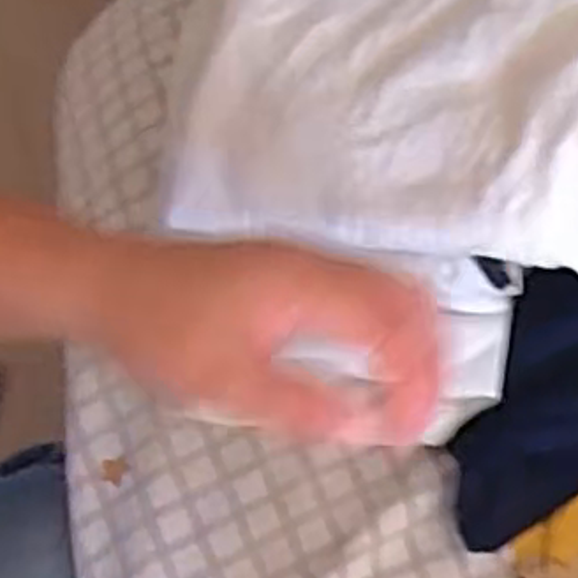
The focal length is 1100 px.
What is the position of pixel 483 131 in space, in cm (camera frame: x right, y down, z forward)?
(8.4, -6.8, 47.6)

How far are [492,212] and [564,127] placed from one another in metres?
0.046

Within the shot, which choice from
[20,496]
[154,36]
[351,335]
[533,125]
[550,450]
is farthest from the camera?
[154,36]

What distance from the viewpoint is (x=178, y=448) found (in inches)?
22.00

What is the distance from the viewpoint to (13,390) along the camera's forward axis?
2.981 ft

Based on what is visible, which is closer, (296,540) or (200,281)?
(200,281)

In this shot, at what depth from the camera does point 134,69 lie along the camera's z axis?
2.129ft

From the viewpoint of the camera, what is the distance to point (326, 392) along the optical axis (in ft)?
1.222

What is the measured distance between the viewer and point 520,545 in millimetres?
528

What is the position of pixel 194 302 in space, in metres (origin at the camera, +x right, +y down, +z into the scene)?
(-0.031, 0.005, 0.371)

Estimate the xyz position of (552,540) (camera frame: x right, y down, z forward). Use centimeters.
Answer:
(13.0, 12.4, 53.0)

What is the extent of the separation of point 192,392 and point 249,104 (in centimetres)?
19.2

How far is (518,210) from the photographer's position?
0.462 metres

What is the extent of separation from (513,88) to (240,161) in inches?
5.15

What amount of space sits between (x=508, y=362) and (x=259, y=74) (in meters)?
0.179

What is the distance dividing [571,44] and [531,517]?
0.729 ft

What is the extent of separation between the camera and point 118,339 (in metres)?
0.376

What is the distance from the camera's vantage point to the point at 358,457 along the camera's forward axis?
0.549 meters

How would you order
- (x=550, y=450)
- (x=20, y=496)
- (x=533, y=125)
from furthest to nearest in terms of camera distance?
1. (x=20, y=496)
2. (x=550, y=450)
3. (x=533, y=125)

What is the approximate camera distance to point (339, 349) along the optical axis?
368mm

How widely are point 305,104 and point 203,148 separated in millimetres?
56

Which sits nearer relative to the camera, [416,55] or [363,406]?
[363,406]
